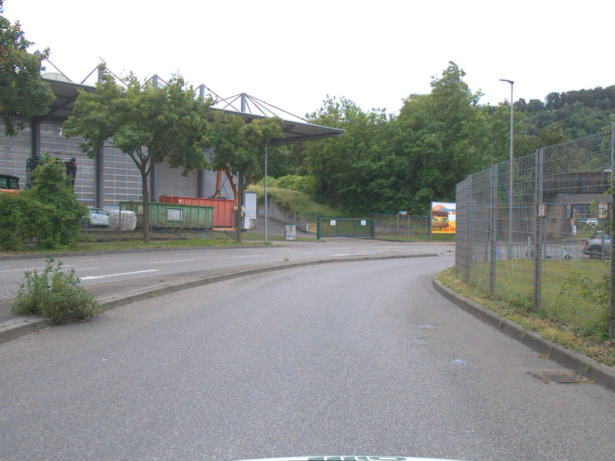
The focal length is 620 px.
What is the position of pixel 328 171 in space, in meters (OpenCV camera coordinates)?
(2.34, -6.37, 69.84)

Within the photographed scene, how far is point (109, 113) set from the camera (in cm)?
3187

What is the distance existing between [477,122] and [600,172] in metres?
53.6

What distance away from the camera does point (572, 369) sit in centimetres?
681

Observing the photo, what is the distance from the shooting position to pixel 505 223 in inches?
452

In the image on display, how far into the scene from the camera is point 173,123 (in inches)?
1210

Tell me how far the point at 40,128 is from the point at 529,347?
45.2 meters

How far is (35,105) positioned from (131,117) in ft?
21.1

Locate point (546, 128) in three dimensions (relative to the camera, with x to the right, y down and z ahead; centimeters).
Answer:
(2718, -1104, 6979)

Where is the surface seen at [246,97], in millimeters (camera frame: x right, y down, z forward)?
(-5944, -12359, 60759)

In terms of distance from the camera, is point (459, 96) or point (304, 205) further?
point (304, 205)

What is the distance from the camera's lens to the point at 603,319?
8593mm

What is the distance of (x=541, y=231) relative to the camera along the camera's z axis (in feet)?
31.6

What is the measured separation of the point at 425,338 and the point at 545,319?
181 cm

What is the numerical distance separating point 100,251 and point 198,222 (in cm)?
1564

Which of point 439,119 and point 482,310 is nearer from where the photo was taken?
point 482,310

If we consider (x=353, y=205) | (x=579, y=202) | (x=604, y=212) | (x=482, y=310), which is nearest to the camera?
(x=604, y=212)

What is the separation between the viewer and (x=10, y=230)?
2655 centimetres

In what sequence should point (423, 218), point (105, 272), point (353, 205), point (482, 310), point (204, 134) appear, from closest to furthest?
point (482, 310) < point (105, 272) < point (204, 134) < point (423, 218) < point (353, 205)

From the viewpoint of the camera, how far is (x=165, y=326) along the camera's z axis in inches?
360

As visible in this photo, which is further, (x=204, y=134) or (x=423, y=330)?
(x=204, y=134)

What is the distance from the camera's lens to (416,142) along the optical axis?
63.5 meters

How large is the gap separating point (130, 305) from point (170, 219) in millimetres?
32299
